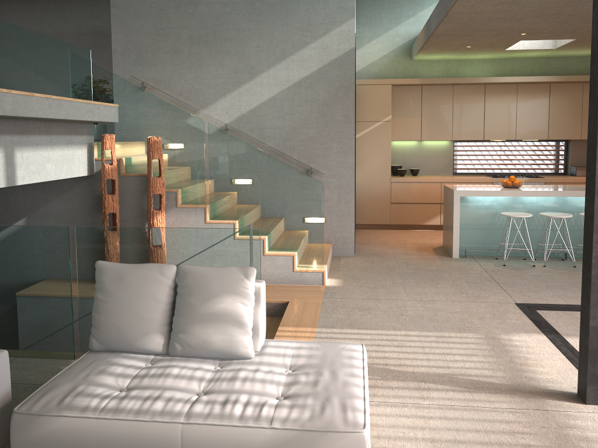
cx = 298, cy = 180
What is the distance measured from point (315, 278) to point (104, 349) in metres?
2.95

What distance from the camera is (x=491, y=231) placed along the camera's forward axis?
6.86m

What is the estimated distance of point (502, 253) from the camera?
22.5 feet

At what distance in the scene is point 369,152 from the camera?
8.81m

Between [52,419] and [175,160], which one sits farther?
[175,160]

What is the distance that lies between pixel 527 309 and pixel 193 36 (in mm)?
5183

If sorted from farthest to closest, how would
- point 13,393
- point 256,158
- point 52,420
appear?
point 256,158, point 13,393, point 52,420

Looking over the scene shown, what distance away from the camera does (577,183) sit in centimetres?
847

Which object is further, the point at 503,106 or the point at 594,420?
the point at 503,106

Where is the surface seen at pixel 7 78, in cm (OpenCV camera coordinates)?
(-236, -83, 417)

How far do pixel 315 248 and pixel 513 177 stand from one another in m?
3.14

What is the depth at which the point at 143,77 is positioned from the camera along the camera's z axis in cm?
705

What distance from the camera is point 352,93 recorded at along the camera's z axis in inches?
266

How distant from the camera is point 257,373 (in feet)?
8.55

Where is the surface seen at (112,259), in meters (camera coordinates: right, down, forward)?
(-1.32, 0.56, 3.64)

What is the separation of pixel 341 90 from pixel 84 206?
3.45 m

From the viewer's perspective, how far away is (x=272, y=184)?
5625 mm

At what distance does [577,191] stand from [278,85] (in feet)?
13.3

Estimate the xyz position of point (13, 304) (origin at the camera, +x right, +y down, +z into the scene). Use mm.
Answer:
(-2081, 900, 3756)

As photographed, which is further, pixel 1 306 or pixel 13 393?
pixel 1 306

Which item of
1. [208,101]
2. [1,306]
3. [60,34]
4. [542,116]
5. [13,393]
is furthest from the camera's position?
[60,34]

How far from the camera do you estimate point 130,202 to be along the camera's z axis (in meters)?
5.73

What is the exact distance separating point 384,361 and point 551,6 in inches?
162
